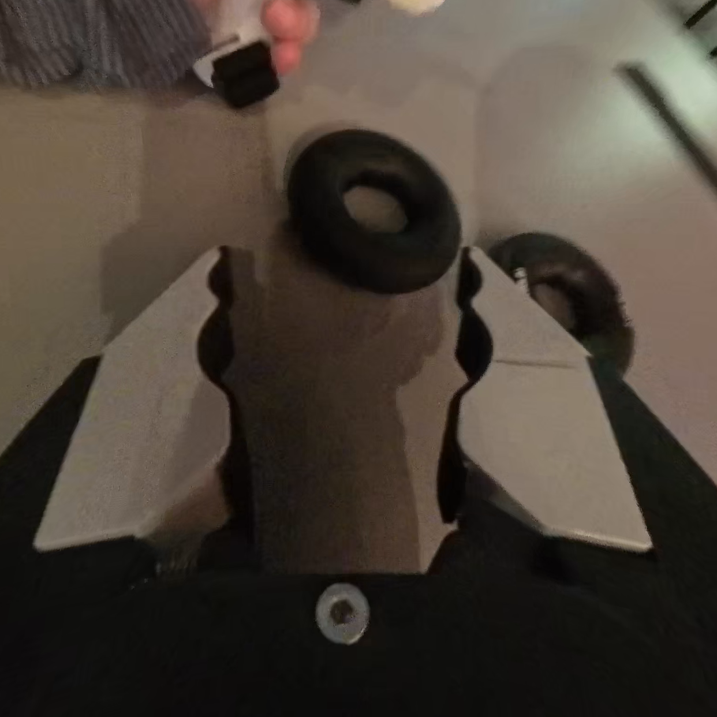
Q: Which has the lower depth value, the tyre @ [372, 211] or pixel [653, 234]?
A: The tyre @ [372, 211] is nearer the lens.
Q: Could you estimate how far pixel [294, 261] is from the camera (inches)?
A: Somewhere near 6.9 inches.
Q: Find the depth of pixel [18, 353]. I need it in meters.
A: Roughly 0.129 meters.
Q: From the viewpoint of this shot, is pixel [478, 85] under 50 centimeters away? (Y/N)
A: Y
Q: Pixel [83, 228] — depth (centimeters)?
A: It's about 14.5 centimeters away.
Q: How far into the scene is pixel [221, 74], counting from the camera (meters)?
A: That's 0.159 meters.
